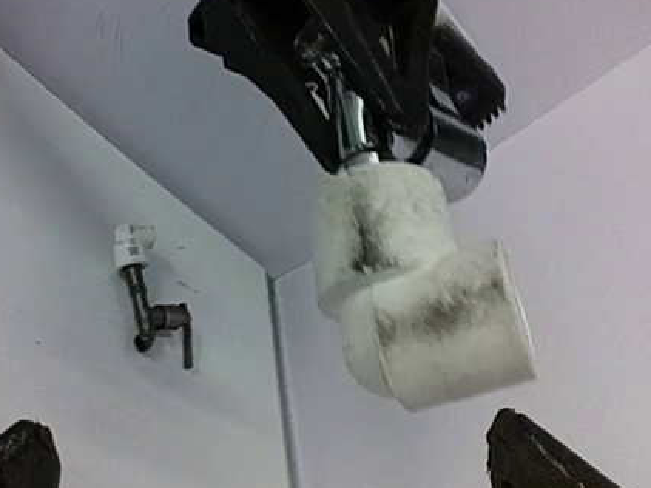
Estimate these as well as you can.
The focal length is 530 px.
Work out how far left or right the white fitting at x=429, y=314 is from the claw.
right: 3.1cm
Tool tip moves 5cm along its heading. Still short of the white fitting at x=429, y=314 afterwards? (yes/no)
no
